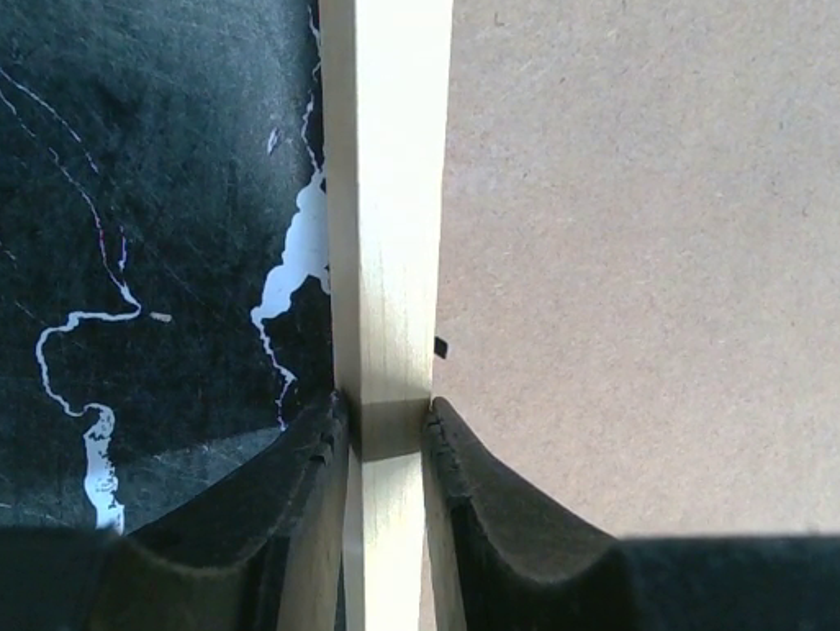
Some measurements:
**Which direction and how far sideways to align the fingertips with the plain brown backing board near (x=770, y=241)?**
The side-to-side move that centers the gripper on the plain brown backing board near (x=770, y=241) is 9.2 centimeters right.

**Report the distance the plain brown backing board near (x=770, y=241) lies ahead of the fingertips along the gripper's heading.**
Only counting the approach direction, the plain brown backing board near (x=770, y=241) is forward of the fingertip plane by 4.0 centimeters.

